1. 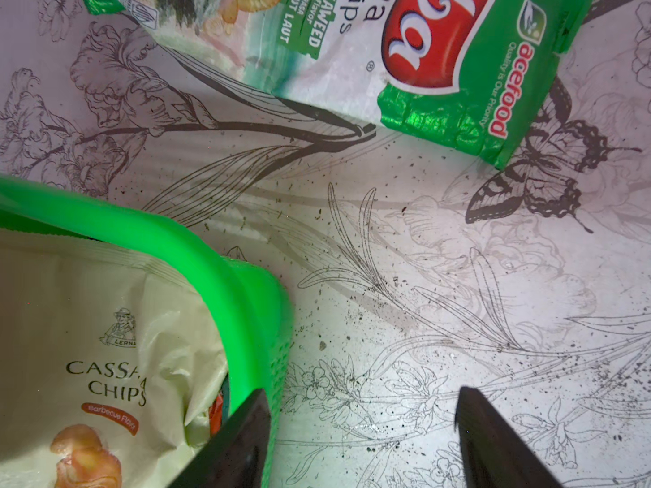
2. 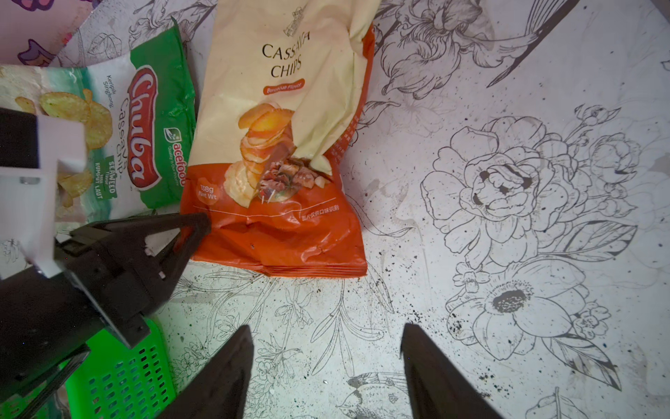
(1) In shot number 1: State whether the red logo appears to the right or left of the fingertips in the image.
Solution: right
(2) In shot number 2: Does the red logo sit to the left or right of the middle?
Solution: left
